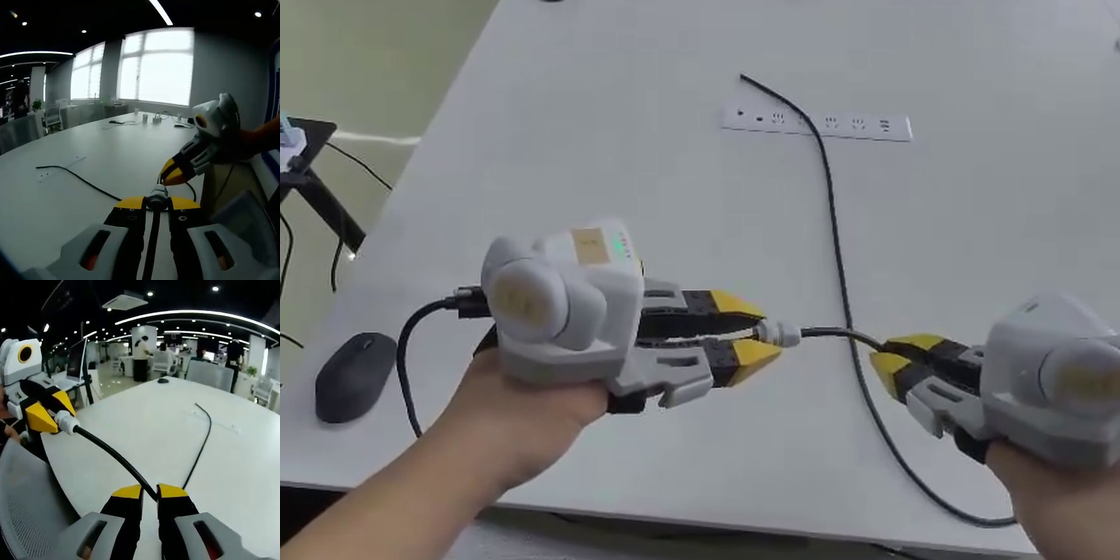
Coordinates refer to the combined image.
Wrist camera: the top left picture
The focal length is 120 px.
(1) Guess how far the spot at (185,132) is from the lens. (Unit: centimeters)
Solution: 117.0cm
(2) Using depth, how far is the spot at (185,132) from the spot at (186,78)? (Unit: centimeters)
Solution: 157.1cm
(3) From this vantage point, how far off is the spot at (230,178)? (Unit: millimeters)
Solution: 1669mm
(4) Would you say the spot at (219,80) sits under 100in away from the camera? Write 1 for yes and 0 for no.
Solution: 1
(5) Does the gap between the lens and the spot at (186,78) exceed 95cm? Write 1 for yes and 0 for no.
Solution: 1
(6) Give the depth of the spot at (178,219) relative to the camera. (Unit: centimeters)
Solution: 6.9cm
